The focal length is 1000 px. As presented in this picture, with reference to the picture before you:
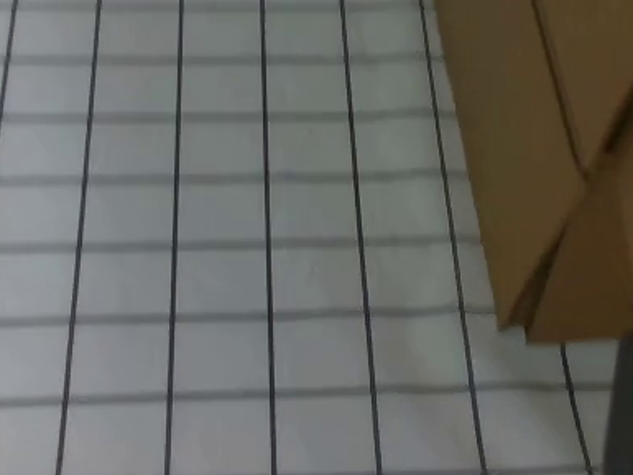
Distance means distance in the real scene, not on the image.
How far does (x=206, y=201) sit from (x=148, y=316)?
7.2 centimetres

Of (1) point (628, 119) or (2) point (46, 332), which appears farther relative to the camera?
(2) point (46, 332)

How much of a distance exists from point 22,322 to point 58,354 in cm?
2.6

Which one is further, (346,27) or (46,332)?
(346,27)

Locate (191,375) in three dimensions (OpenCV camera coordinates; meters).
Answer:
(-0.060, 0.066, 0.486)

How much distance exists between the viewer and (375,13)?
1.985 feet

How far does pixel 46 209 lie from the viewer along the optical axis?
0.53 meters

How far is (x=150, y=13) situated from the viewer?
0.60 metres

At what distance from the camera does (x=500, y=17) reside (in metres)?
0.47

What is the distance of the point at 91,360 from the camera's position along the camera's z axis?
0.49 meters

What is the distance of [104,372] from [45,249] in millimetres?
77

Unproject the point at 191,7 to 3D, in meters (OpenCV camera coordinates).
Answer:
(-0.076, -0.140, 0.605)

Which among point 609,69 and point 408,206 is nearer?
point 609,69

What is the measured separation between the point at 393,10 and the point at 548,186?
0.748 feet

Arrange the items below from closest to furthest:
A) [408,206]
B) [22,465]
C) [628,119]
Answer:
[628,119]
[22,465]
[408,206]

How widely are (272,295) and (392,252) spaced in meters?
0.07

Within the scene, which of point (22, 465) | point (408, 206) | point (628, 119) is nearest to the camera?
point (628, 119)

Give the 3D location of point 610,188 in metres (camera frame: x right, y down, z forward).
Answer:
(0.110, -0.019, 0.374)

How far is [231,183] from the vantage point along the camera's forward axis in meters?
0.54

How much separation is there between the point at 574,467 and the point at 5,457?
10.24 inches

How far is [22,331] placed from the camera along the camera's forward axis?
49.6 centimetres

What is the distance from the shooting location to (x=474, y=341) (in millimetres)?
498

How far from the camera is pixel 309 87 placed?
576 mm
